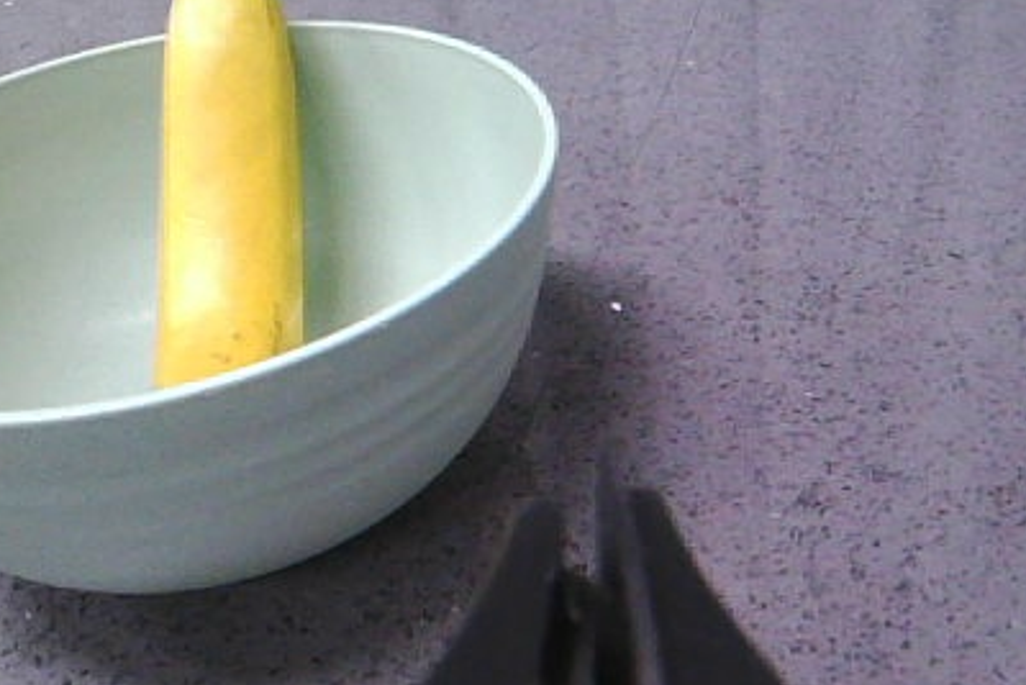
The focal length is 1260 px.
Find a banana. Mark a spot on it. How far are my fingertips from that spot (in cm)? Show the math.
Where the fingertips would meet: at (599, 596), depth: about 11.7 cm
Banana: at (229, 175), depth: about 35.6 cm
Ahead = object depth - fingertip depth = 35.6 - 11.7 = 23.9 cm
Right of the fingertips: about -9.8 cm
Down from the fingertips: about -5.3 cm
Distance = sqrt(ahead^2 + right^2 + down^2) = sqrt(23.9^2 + (-9.8)^2 + (-5.3)^2) = 26.4 cm
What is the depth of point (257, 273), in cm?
35.0
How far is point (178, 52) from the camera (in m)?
0.369
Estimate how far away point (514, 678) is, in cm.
8.2
